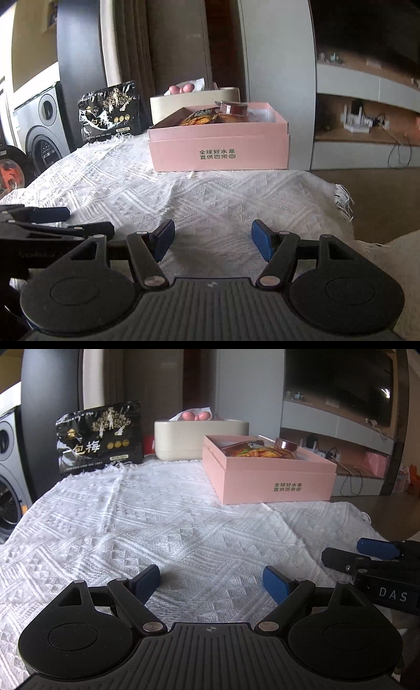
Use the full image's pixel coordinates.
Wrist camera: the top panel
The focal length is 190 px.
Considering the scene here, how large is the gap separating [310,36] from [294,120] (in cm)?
56.7

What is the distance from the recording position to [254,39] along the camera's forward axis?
91.6cm

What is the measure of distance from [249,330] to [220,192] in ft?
0.567

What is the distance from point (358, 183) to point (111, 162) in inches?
58.24

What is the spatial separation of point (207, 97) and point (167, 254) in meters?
0.391

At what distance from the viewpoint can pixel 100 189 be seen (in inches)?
9.37

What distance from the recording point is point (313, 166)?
1.272 m

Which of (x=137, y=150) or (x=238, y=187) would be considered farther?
(x=137, y=150)

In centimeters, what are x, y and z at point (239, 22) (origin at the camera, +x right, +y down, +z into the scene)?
(16.6, -91.6, 88.7)

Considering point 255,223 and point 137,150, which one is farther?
point 137,150

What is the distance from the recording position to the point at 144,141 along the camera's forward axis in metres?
0.451

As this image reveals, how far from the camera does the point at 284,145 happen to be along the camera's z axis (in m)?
0.246

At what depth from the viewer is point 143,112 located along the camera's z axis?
1.712ft

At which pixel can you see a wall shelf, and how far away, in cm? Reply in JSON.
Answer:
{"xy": [367, 131], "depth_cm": 121.4}

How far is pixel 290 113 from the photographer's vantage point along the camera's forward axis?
1109 millimetres

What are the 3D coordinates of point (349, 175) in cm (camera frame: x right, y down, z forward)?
(103.4, -0.8, 121.4)

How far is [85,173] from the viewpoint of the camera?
1.034ft

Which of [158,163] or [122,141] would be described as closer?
[158,163]
